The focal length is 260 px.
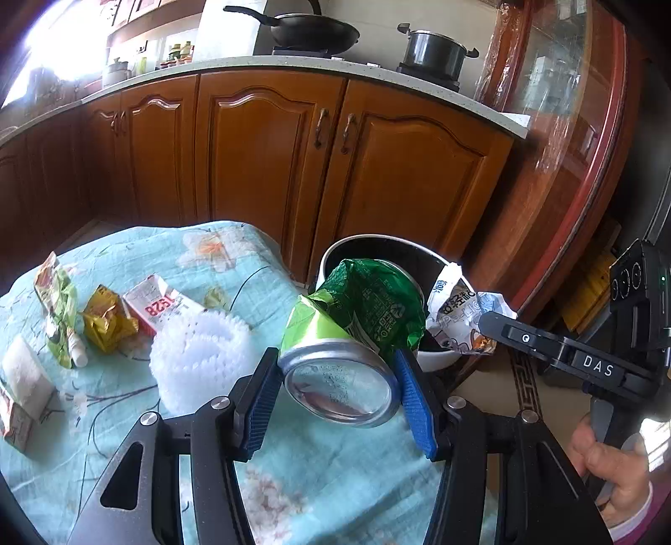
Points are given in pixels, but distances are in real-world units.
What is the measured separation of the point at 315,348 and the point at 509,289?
0.641 m

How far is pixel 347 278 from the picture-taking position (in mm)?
130

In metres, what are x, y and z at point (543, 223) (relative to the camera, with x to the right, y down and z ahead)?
(0.480, -0.153, 0.463)

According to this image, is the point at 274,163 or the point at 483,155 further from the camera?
the point at 274,163

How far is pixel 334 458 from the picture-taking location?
0.166 m

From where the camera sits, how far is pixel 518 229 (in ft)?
1.842

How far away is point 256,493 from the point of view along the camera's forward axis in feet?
0.439

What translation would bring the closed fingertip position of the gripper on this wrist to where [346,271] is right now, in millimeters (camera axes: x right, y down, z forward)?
(3, -43, 1)

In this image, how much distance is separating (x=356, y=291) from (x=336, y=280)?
12 millimetres

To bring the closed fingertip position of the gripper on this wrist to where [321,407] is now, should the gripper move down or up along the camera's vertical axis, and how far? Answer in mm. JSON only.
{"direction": "down", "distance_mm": 24}

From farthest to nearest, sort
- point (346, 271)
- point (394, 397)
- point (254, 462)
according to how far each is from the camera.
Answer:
1. point (254, 462)
2. point (346, 271)
3. point (394, 397)

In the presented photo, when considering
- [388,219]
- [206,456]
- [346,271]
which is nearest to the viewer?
[206,456]

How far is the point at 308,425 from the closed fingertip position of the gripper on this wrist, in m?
0.093

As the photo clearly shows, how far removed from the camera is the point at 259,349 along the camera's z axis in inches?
8.74

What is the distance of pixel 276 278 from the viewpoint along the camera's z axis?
296mm

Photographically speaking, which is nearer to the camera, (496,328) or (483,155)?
(496,328)

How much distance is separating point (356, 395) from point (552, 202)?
644mm

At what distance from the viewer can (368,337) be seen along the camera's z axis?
124 millimetres

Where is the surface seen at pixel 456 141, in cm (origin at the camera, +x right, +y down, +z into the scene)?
(28.8, -36.6, 52.4)

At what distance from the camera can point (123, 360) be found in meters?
0.171

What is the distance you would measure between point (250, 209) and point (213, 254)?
1.760 feet

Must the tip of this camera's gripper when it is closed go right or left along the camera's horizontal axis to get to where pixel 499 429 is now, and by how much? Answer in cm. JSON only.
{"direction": "right", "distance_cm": 5.3}

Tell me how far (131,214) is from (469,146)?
1.356 meters

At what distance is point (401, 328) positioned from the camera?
0.137 meters

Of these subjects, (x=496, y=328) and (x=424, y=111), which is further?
(x=424, y=111)

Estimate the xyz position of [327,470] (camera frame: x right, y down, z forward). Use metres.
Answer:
(-0.009, 0.135, 0.158)

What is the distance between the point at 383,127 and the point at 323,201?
0.272 meters
